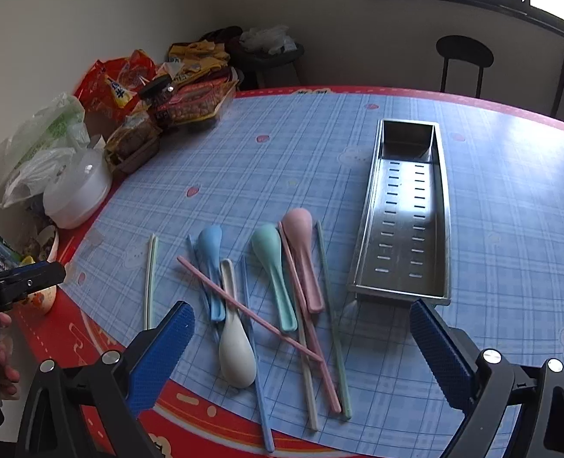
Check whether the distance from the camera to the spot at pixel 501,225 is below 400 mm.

yes

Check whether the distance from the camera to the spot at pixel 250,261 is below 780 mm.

yes

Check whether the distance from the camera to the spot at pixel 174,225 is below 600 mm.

yes

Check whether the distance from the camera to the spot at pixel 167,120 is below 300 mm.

no

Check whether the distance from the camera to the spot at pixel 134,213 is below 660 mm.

yes

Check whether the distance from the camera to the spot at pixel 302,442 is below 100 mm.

no

